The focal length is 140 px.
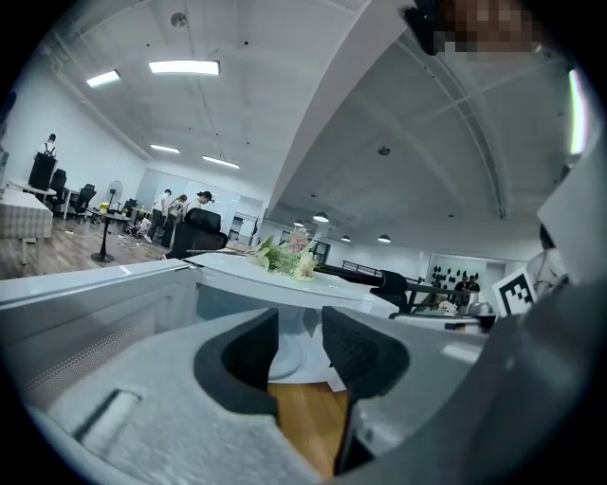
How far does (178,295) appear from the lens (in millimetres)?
168

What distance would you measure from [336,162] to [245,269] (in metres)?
3.41

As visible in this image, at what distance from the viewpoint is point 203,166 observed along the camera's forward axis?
4.16m

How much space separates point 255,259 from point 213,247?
1.20 m

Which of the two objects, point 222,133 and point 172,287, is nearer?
point 172,287

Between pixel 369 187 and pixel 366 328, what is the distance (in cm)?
411.7

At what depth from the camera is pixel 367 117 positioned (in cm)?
180.7

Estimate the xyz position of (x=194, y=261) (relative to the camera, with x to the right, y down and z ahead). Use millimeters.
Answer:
(-177, 37, 202)

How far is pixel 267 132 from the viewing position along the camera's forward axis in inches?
110.30

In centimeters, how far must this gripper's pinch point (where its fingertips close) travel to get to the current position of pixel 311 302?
15.9

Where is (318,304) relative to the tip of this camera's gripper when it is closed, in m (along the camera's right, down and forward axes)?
(0.021, 0.071, 0.148)

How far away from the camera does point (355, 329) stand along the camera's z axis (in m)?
0.07

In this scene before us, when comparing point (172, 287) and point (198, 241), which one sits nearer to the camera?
point (172, 287)

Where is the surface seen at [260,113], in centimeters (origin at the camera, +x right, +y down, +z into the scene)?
(-87.3, -260.2, 231.6)

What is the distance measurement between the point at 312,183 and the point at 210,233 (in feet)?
11.26

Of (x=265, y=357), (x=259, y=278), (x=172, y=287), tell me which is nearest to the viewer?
(x=265, y=357)

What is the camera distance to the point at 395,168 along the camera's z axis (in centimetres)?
260.3

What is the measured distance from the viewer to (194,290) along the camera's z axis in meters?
0.21

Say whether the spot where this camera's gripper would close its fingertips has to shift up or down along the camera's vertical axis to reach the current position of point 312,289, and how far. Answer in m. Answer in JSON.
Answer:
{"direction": "down", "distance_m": 0.042}

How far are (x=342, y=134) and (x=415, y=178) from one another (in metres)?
1.95

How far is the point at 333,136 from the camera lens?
2367 millimetres

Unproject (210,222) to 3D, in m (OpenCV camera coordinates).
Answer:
(-0.853, -0.158, 1.181)

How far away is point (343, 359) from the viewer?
68 millimetres

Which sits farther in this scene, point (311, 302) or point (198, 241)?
point (198, 241)

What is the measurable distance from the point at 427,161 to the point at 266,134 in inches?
138.72

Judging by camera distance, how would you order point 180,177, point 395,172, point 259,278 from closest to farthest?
point 259,278, point 395,172, point 180,177

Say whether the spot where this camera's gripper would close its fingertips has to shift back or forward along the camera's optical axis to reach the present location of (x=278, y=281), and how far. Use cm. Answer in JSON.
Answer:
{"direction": "forward", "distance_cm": 14.0}
